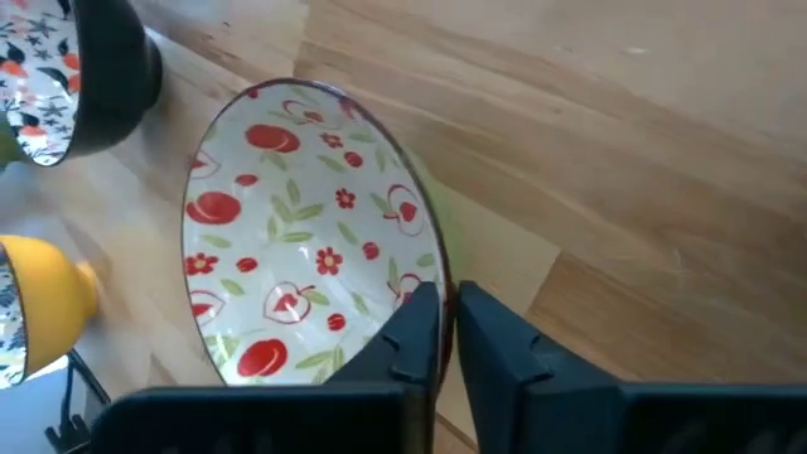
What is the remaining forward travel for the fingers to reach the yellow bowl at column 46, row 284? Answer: 0.171 m
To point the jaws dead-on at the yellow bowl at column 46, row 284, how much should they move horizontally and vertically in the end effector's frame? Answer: 0.282 m left / 0.090 m down
